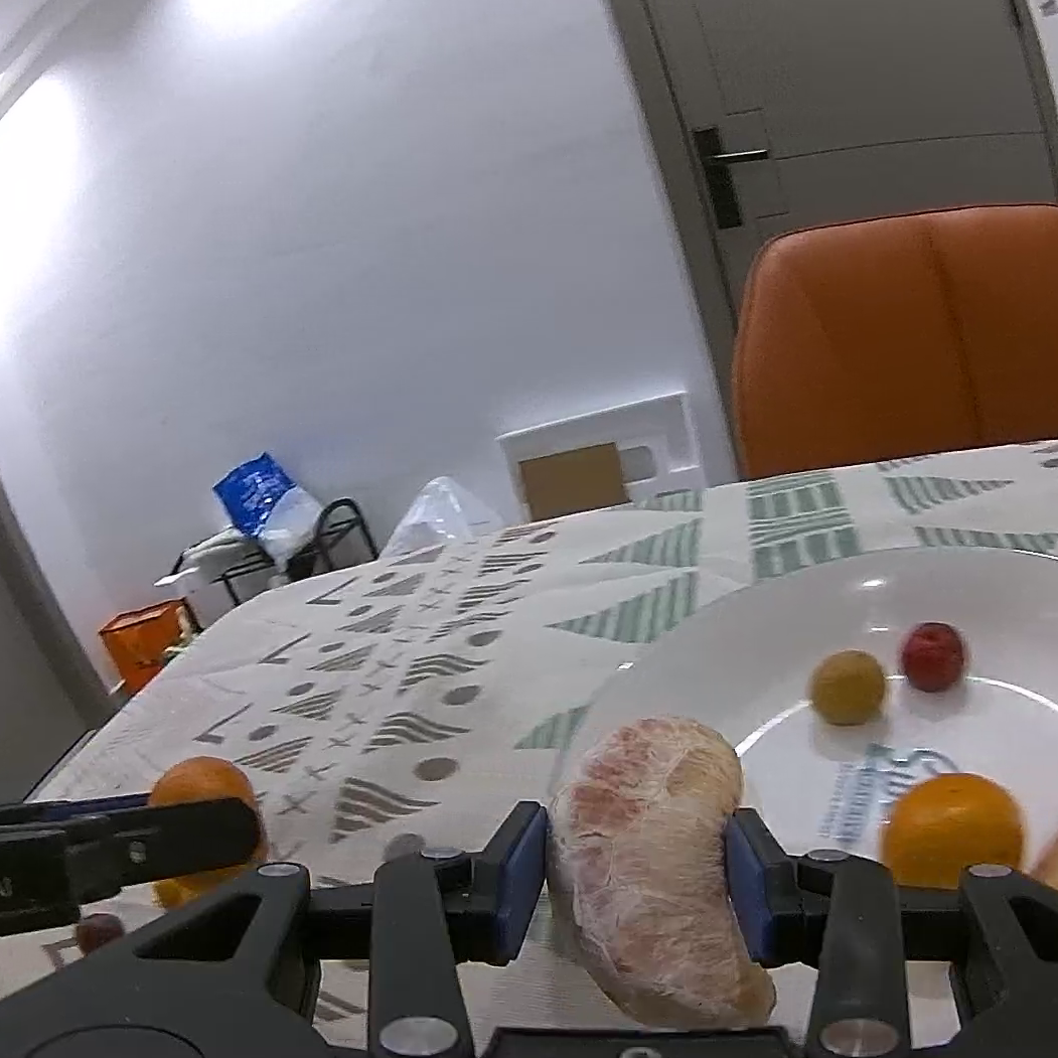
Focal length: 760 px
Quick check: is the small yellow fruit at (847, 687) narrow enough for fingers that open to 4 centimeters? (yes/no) Yes
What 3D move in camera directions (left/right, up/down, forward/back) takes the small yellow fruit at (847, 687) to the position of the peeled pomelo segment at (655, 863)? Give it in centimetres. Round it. Left by 7 centimeters; down by 2 centimeters; back by 13 centimeters
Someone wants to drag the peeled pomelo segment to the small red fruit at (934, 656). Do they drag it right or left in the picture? Right
